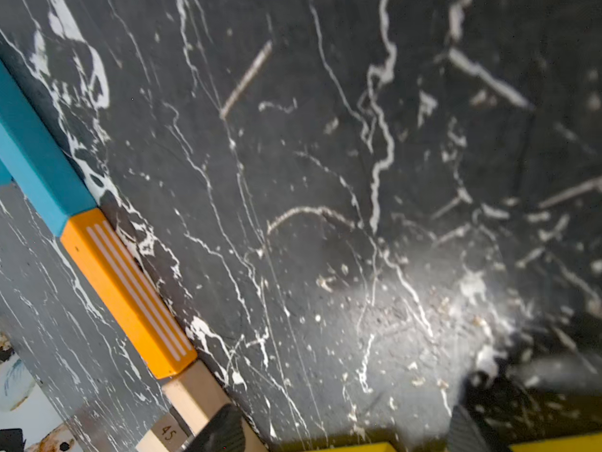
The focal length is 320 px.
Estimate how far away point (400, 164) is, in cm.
7.7
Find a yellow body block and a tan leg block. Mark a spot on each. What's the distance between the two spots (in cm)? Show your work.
Yellow body block: at (97, 250), depth: about 15.5 cm
Tan leg block: at (164, 440), depth: about 23.1 cm
Offset in the image plane: about 13.1 cm
Depth offset = 23.1 - 15.5 = 7.6 cm
Straight-line distance = sqrt(offset in the image plane^2 + depth offset^2) = sqrt(13.1^2 + 7.6^2) = 15.1 cm
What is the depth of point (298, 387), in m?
0.137
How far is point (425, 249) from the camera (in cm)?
8.2
